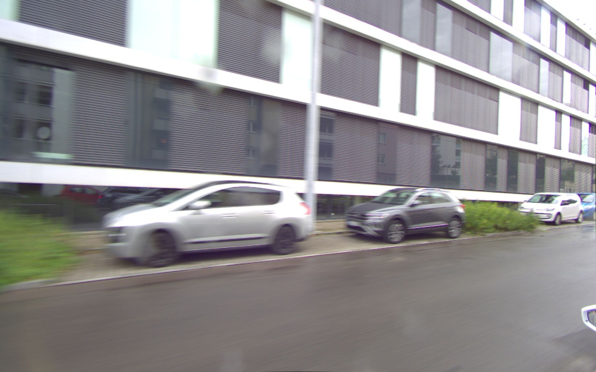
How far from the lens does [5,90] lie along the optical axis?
8.21m

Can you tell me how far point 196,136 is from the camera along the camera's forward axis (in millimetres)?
10747

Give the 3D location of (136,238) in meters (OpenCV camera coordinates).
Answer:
(-2.98, 0.89, 5.56)

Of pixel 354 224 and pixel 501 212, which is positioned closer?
pixel 354 224

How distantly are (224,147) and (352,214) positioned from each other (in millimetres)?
5338

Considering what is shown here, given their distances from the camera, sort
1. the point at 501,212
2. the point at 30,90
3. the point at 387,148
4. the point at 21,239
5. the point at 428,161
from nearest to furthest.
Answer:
the point at 21,239 → the point at 30,90 → the point at 501,212 → the point at 387,148 → the point at 428,161

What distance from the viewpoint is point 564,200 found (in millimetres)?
14978

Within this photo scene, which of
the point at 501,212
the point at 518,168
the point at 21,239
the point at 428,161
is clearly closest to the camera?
the point at 21,239

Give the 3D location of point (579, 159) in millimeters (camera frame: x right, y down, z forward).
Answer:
(25146, -2519, 27580)

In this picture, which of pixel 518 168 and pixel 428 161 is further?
pixel 518 168

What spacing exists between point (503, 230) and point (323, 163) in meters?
7.35

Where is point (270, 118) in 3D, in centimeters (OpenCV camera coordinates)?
(-120, -266, 1216)

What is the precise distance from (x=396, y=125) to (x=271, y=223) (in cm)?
1137

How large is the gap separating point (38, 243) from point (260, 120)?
798cm

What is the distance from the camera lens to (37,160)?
8331 mm

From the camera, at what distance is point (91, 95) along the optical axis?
919cm

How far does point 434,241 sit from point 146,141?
31.0 ft

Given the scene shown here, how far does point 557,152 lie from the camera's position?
2456cm

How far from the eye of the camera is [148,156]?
992 centimetres

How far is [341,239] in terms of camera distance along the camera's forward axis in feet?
28.2

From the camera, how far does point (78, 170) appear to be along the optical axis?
8809mm

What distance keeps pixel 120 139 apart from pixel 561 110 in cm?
3199

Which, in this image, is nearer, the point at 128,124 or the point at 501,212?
the point at 128,124
